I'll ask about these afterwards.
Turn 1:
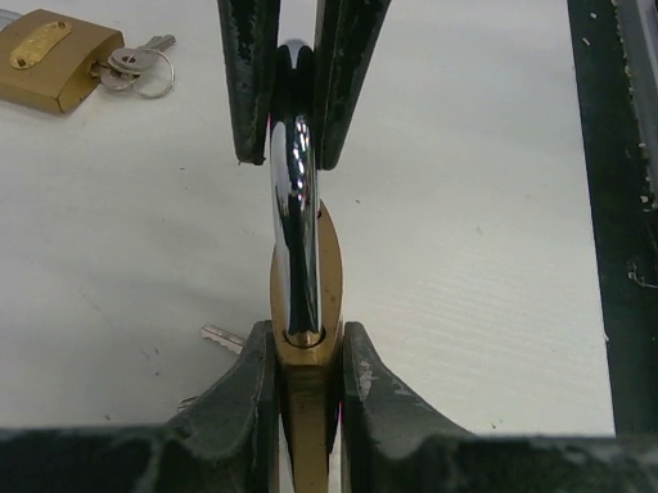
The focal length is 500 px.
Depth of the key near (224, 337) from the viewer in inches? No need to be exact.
7 inches
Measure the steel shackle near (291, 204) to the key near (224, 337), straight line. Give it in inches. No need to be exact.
4 inches
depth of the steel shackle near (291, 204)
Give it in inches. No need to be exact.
3 inches
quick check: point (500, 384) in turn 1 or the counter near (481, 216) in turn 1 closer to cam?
point (500, 384) in turn 1
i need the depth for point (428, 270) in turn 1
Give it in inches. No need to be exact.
8 inches
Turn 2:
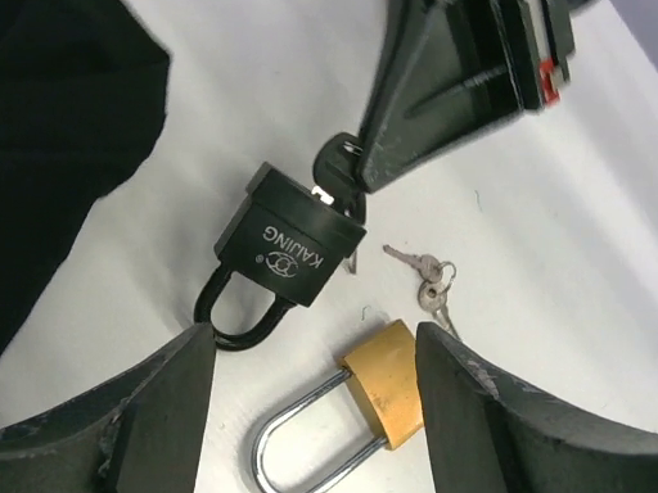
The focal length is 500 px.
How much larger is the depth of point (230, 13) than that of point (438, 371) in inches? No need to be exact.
8 inches
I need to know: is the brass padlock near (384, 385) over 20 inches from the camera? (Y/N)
N
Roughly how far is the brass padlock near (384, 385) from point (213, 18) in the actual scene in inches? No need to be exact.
9 inches
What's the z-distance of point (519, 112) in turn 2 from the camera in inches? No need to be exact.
9 inches
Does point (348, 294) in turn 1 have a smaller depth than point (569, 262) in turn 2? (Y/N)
Y
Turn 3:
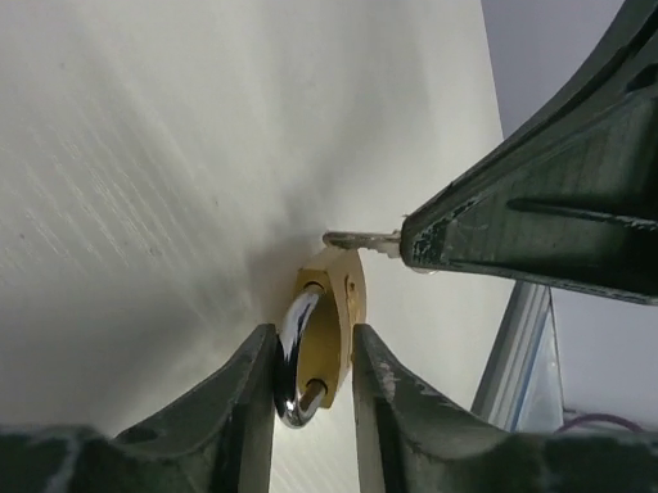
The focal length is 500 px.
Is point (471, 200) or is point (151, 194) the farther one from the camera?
point (471, 200)
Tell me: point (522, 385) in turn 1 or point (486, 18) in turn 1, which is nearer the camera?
point (522, 385) in turn 1
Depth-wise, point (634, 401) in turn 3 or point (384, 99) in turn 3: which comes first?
point (384, 99) in turn 3
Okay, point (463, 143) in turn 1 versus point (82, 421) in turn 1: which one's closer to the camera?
point (82, 421) in turn 1
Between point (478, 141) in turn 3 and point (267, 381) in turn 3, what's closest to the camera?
point (267, 381) in turn 3
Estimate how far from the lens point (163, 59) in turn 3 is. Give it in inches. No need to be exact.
5 inches
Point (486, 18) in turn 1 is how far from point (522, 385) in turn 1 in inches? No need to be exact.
9 inches
